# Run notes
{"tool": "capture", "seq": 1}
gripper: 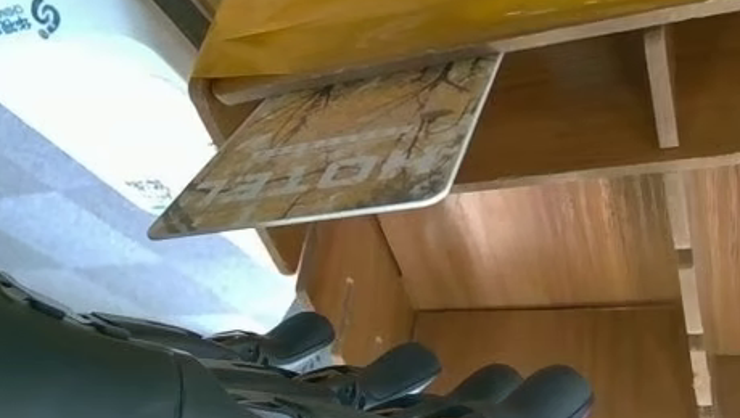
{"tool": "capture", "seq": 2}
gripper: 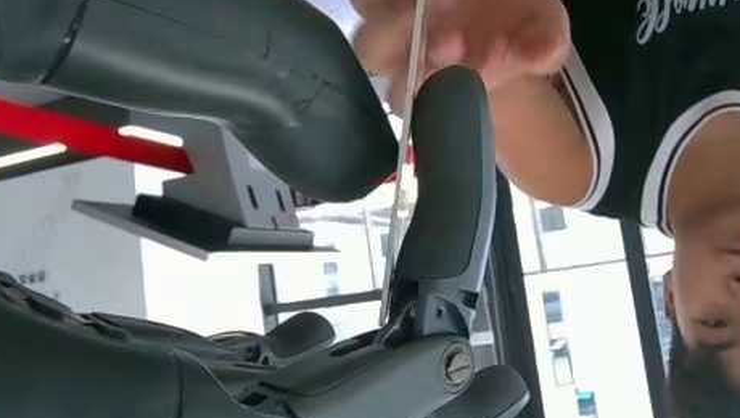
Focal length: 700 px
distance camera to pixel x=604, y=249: 143.1 inches
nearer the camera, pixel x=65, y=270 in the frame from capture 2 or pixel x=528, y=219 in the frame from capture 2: pixel x=65, y=270 in the frame from capture 2
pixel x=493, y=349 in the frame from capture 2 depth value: 141.8 inches
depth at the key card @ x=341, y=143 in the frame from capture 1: 4.6 inches
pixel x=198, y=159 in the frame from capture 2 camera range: 52.8 inches
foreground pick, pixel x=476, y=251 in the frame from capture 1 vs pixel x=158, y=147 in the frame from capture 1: pixel x=476, y=251 in the frame from capture 1
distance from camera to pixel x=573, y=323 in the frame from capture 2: 142.5 inches
